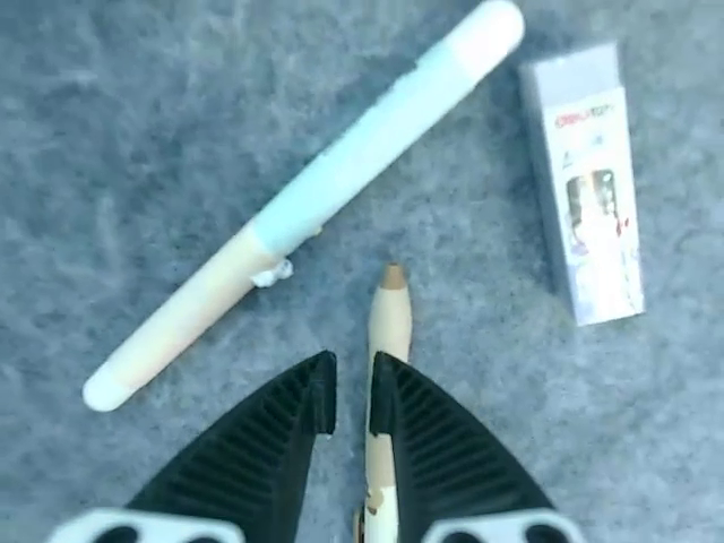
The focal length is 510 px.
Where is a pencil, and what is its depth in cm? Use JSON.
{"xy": [393, 311], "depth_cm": 13.0}
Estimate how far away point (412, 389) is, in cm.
11.1
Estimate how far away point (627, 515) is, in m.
0.164
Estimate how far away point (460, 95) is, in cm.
10.7
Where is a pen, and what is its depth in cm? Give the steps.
Pixel: (307, 204)
Edges: (284, 187), (322, 226)
Apparent size = sqrt((322 - 284)^2 + (226 - 187)^2) = 54 px
True size ≈ 1.2 cm
Distance from the camera = focal length * true size / apparent size = 510 * 1.2 / 54 = 11.3 cm
